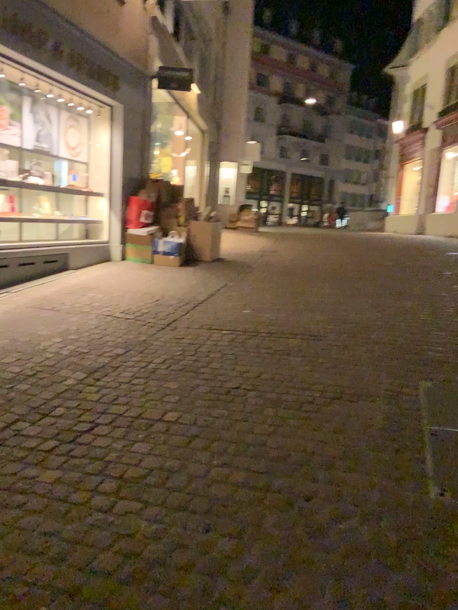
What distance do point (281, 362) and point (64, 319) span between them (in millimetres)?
2072

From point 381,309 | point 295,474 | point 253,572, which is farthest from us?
point 381,309

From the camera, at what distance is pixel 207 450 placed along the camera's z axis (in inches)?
96.0

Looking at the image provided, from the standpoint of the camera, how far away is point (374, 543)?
1787 millimetres

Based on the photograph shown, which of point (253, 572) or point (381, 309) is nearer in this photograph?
point (253, 572)

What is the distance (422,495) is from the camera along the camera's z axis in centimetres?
205

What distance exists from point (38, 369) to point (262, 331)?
1804 mm

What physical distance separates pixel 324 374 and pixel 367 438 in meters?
0.86

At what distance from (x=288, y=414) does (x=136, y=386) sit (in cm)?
101

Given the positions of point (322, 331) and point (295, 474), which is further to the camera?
point (322, 331)

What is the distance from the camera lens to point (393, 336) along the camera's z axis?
13.4 ft

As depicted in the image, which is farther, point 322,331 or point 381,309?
point 381,309

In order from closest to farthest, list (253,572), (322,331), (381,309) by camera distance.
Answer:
1. (253,572)
2. (322,331)
3. (381,309)

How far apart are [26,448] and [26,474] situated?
0.82 ft

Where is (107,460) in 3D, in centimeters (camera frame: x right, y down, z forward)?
(-57, 76, 238)

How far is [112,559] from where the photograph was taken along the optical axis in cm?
174

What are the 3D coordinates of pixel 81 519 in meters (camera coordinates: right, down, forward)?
(-0.57, 0.85, 1.96)

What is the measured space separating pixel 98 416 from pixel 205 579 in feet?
4.45

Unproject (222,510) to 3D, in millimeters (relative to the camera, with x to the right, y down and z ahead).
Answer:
(-24, 831, 1993)

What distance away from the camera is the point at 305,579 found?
1639mm

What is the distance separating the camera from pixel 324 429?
2.61 m

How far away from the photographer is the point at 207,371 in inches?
135

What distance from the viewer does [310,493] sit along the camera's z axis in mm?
2088
